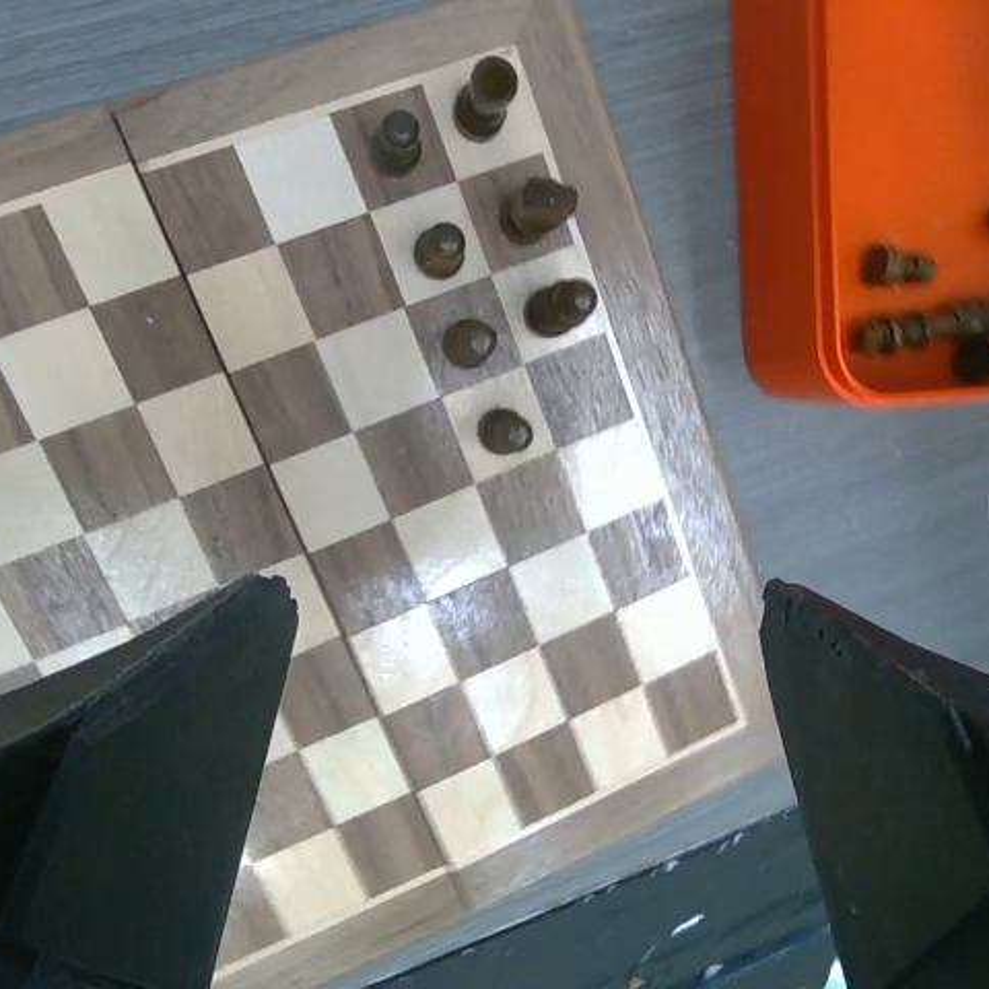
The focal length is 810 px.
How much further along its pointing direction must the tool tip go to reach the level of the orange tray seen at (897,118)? About 22.8 cm.
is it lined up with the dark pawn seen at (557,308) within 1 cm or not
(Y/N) N.
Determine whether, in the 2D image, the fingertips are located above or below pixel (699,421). Below.
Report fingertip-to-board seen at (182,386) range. About 15.2 cm.
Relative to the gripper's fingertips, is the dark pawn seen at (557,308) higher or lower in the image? Higher.
